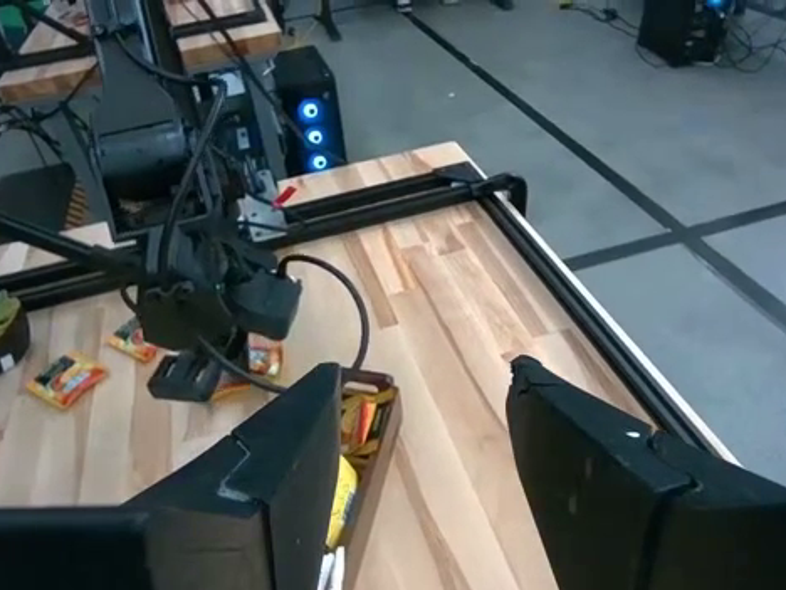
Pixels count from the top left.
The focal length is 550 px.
Figure out if the end effector must move up or down in its own image frame to point at the brown oblong wooden box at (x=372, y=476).
down
Report the depth value at the brown oblong wooden box. Report lengths in mm. Number only.
463
gripper to the brown oblong wooden box: go left or go right?
left
